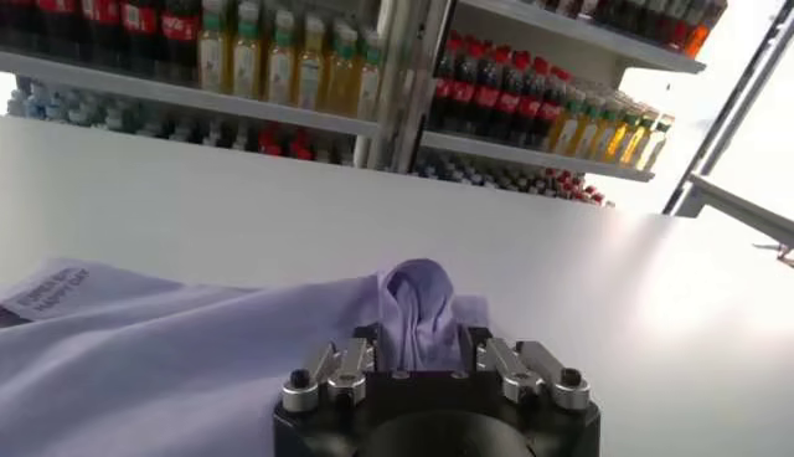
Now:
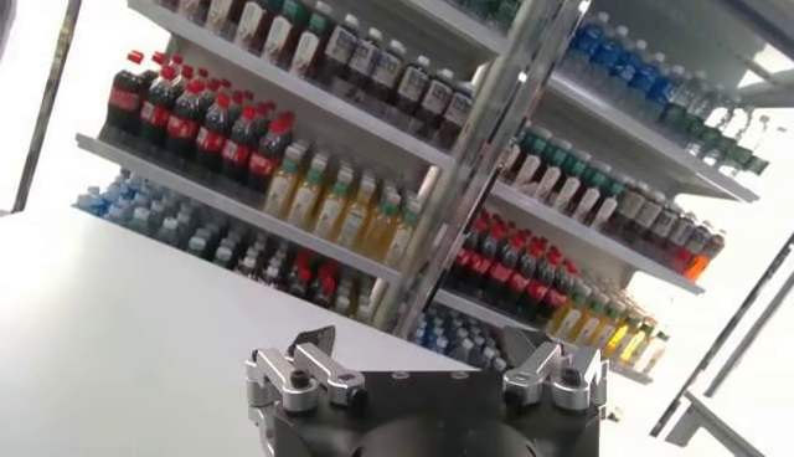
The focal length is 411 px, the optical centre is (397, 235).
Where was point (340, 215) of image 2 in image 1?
[293, 71]
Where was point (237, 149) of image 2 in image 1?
[141, 14]
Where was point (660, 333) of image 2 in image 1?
[660, 124]
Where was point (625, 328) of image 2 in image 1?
[624, 128]
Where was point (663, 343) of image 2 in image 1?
[663, 134]
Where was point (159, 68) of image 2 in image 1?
out of view
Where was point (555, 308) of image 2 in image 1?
[550, 123]
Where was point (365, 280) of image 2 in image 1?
[342, 145]
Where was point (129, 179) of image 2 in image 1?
[32, 93]
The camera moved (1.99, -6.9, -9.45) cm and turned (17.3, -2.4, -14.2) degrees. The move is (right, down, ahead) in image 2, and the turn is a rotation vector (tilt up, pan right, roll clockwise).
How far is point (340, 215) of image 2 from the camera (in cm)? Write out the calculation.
In image 1: (293, 71)
Lens distortion: small
With the camera's turn undone = (293, 71) rotated by (-17.3, 2.4, 14.2) degrees = (343, 186)
Disparity in y = 186 - 215 = -29 px
Pixels from centre = 186 - 235 = -49 px
Depth = (focal length × move down - pixels from centre × move ahead) / disparity = (411 × (-6.9) - (-49) × (-9.45)) / (-29) = (-2835.9 - 463.05) / (-29) = -3298.95 / (-29) = 113.8 cm
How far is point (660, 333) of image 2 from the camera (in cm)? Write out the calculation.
In image 1: (660, 124)
Lens distortion: small
With the camera's turn undone = (660, 124) rotated by (-17.3, 2.4, 14.2) degrees = (686, 319)
Disparity in x = 686 - 660 = 26 px
Pixels from centre = 686 - 397 = 289 px
Depth = (focal length × move right - pixels from centre × move ahead) / disparity = (411 × 1.99 - 289 × (-9.45)) / 26 = (817.89 - (-2731.05)) / 26 = 3548.94 / 26 = 136.5 cm
